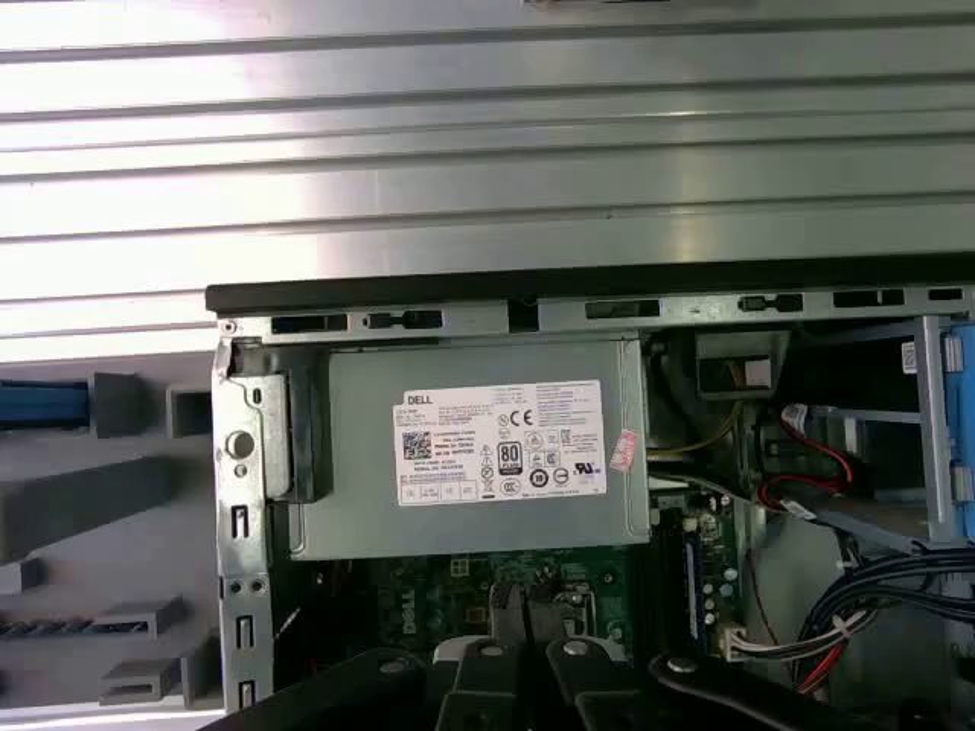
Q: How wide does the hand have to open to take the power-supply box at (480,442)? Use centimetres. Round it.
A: roughly 8 centimetres
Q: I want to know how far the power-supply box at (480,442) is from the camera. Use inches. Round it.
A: 9 inches.
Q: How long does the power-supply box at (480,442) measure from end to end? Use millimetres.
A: Best guess, 115 millimetres.
